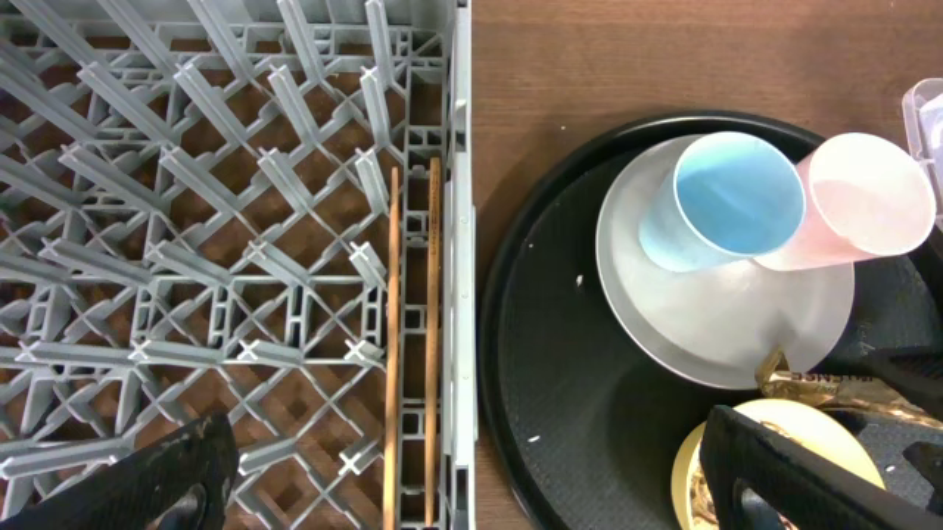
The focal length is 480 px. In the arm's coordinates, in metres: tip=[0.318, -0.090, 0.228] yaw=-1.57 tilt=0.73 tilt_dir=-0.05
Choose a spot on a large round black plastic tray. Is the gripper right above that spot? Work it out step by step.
Large round black plastic tray: at (591, 412)
Spot straight below the gripper: (455, 415)
Error right in the image ~ 0.094 m
Error up in the image ~ 0.000 m
Image right, in the arm's axes = (cos(yaw), sin(yaw)) = (cos(-1.57), sin(-1.57)) = (0.001, -1.000)
Image up, in the arm's axes = (-sin(yaw), cos(yaw)) = (1.000, 0.001)
Move = error right * image right + error up * image up = 0.094 * (0.001, -1.000) + 0.000 * (1.000, 0.001) = (0.000, -0.094) m
Target = tip + move = (0.318, -0.090) + (0.000, -0.094) = (0.318, -0.184) m
Distance to move = sqrt(0.000**2 + (-0.094)**2) = 0.094 m
Lined up (within 0.02 m)? 0.094 >= 0.02, so no
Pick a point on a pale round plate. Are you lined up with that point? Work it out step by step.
Pale round plate: at (709, 318)
Spot straight below the gripper: (455, 415)
Error right in the image ~ 0.183 m
Error up in the image ~ 0.066 m
Image right, in the arm's axes = (cos(yaw), sin(yaw)) = (cos(-1.57), sin(-1.57)) = (0.001, -1.000)
Image up, in the arm's axes = (-sin(yaw), cos(yaw)) = (1.000, 0.001)
Move = error right * image right + error up * image up = 0.183 * (0.001, -1.000) + 0.066 * (1.000, 0.001) = (0.066, -0.183) m
Target = tip + move = (0.318, -0.090) + (0.066, -0.183) = (0.384, -0.273) m
Distance to move = sqrt(0.066**2 + (-0.183)**2) = 0.195 m
Lined up (within 0.02 m)? 0.195 >= 0.02, so no
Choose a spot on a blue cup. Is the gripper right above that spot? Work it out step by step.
Blue cup: at (725, 214)
Spot straight below the gripper: (455, 415)
Error right in the image ~ 0.172 m
Error up in the image ~ 0.124 m
Image right, in the arm's axes = (cos(yaw), sin(yaw)) = (cos(-1.57), sin(-1.57)) = (0.001, -1.000)
Image up, in the arm's axes = (-sin(yaw), cos(yaw)) = (1.000, 0.001)
Move = error right * image right + error up * image up = 0.172 * (0.001, -1.000) + 0.124 * (1.000, 0.001) = (0.124, -0.172) m
Target = tip + move = (0.318, -0.090) + (0.124, -0.172) = (0.442, -0.262) m
Distance to move = sqrt(0.124**2 + (-0.172)**2) = 0.212 m
Lined up (within 0.02 m)? 0.212 >= 0.02, so no
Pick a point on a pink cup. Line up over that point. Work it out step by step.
Pink cup: at (865, 183)
Spot straight below the gripper: (455, 415)
Error right in the image ~ 0.241 m
Error up in the image ~ 0.133 m
Image right, in the arm's axes = (cos(yaw), sin(yaw)) = (cos(-1.57), sin(-1.57)) = (0.001, -1.000)
Image up, in the arm's axes = (-sin(yaw), cos(yaw)) = (1.000, 0.001)
Move = error right * image right + error up * image up = 0.241 * (0.001, -1.000) + 0.133 * (1.000, 0.001) = (0.133, -0.241) m
Target = tip + move = (0.318, -0.090) + (0.133, -0.241) = (0.451, -0.331) m
Distance to move = sqrt(0.133**2 + (-0.241)**2) = 0.275 m
Lined up before moving (within 0.02 m)? 0.275 >= 0.02, so no
